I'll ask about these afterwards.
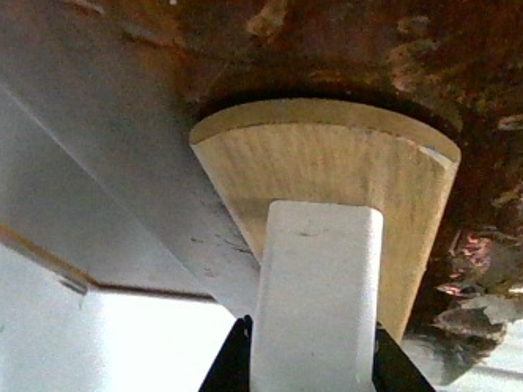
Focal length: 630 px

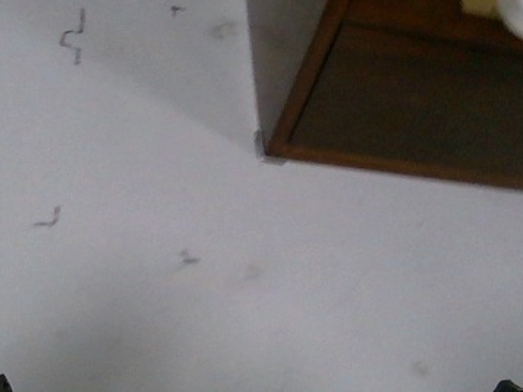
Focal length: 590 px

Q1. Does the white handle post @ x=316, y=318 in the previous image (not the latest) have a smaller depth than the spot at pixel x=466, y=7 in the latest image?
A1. Yep.

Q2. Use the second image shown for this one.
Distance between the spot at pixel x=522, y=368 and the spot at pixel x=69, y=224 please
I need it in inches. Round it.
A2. About 11 inches.

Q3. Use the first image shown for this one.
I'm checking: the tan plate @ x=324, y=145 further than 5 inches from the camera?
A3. Nope.

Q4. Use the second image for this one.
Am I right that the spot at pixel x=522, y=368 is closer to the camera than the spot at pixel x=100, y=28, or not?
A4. Yep.

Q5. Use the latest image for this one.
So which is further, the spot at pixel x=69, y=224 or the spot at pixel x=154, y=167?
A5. The spot at pixel x=154, y=167.

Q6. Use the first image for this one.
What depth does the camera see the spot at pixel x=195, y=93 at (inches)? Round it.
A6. About 3 inches.

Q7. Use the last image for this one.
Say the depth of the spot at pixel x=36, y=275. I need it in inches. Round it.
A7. About 12 inches.

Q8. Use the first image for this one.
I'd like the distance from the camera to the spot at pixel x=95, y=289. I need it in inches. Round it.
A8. About 14 inches.

